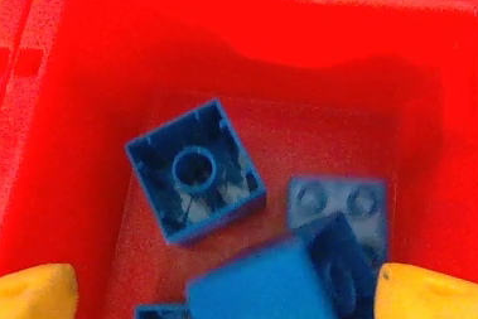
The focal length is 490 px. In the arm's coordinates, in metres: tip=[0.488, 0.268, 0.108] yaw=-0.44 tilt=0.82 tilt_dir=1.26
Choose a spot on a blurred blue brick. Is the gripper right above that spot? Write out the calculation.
Blurred blue brick: pixel (271, 315)
Going straight down, the gripper lands at: (245, 287)
Error right in the picture ≈ 0.007 m
Error up in the picture ≈ -0.007 m
Picture right, in the arm's axes = (cos(yaw), sin(yaw)) = (cos(-0.44), sin(-0.44)) = (0.905, -0.426)
Picture up, in the arm's axes = (-sin(yaw), cos(yaw)) = (0.426, 0.905)
Move = error right * picture right + error up * picture up = 0.007 * (0.905, -0.426) + (-0.007) * (0.426, 0.905) = (0.003, -0.009) m
Goal = tip + move = (0.488, 0.268) + (0.003, -0.009) = (0.491, 0.259) m
Length of the move = sqrt(0.003^2 + (-0.009)^2) = 0.009 m
Lined up (within 0.02 m)? 0.009 < 0.02, so yes
